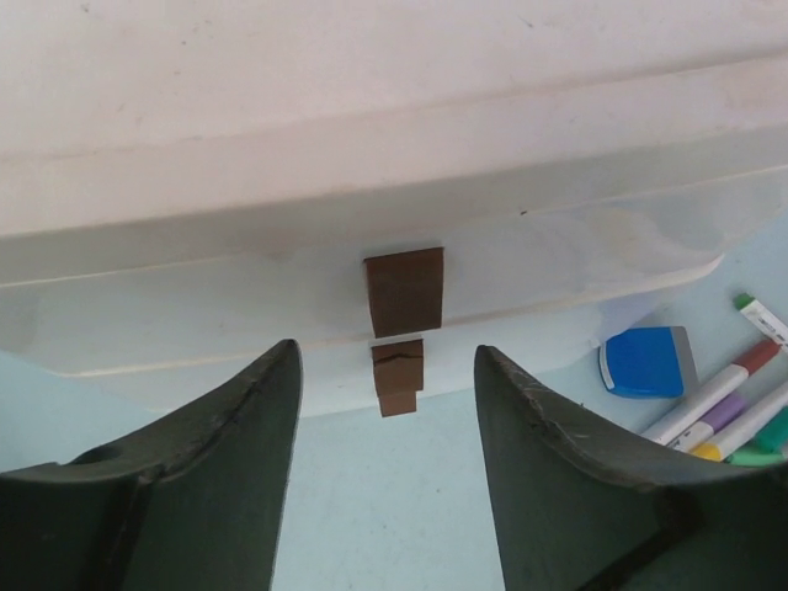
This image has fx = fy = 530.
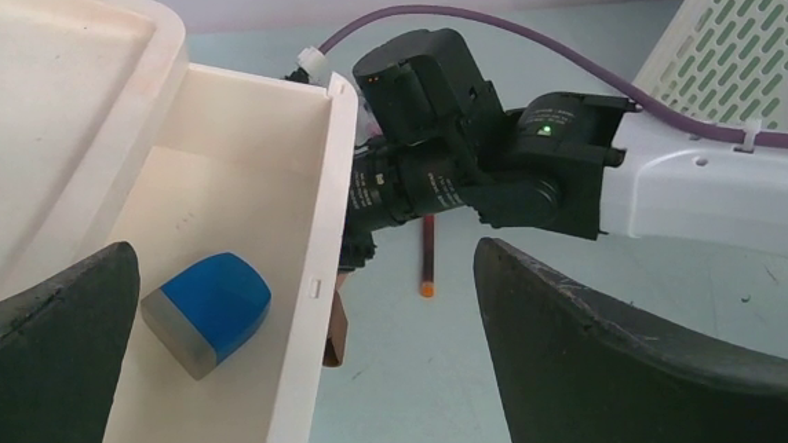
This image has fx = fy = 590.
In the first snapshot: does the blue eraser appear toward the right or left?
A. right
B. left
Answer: A
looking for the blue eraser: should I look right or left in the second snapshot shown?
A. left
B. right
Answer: A
